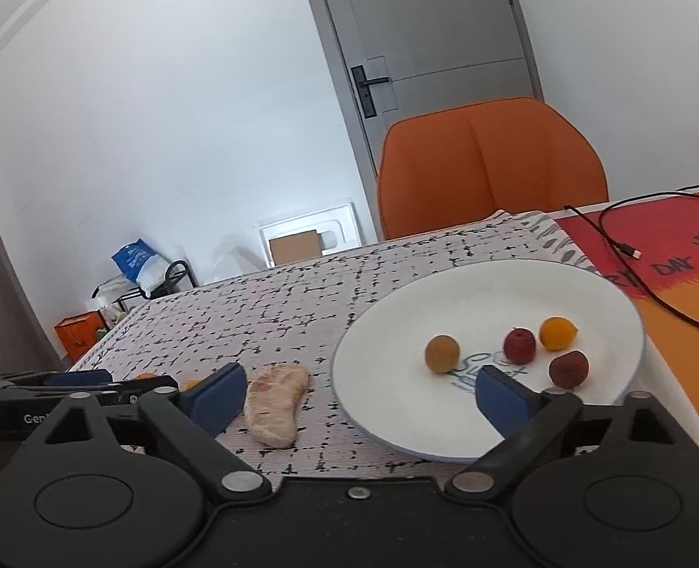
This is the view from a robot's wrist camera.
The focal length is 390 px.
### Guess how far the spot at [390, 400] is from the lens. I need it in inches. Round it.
10 in or so.

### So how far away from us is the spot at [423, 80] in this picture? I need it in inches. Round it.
Somewhere near 59 in.

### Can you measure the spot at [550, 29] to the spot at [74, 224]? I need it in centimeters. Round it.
265 cm

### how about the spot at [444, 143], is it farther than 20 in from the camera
Yes

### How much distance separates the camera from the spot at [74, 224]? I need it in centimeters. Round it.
195 cm, roughly.

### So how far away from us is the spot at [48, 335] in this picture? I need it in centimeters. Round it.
228 cm from the camera.

